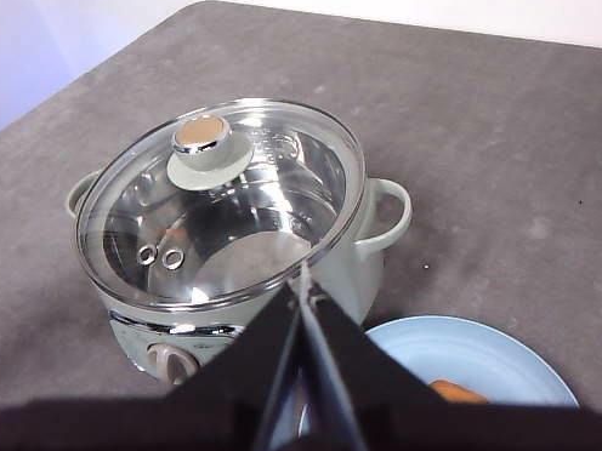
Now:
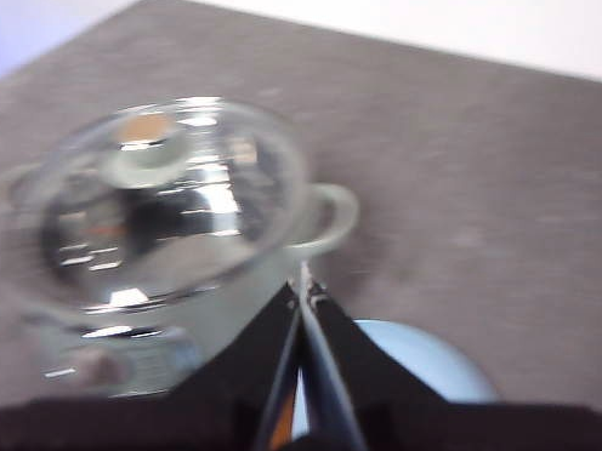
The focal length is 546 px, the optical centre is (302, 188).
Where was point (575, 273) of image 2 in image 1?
out of view
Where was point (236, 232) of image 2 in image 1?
[292, 230]
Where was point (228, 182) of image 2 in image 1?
[280, 181]
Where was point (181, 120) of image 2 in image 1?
[232, 122]
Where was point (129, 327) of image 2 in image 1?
[193, 328]
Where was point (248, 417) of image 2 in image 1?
on the gripper
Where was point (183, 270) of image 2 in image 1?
[243, 270]
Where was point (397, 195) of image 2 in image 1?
[456, 187]
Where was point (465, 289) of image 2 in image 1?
[534, 282]
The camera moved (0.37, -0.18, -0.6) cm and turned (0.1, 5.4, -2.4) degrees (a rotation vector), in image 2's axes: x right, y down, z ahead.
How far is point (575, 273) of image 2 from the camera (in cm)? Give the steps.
Same point in image 1: out of view, so can't triangulate
Depth ≈ 50.4 cm
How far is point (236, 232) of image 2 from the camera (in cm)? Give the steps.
Same point in image 1: (292, 230)
Lens distortion: small
With the camera's turn undone = (292, 230) rotated by (-0.1, -5.4, 2.4) degrees = (239, 230)
Disparity in x = 239 - 236 = 3 px, too small to triangulate
Depth ≈ 54.9 cm
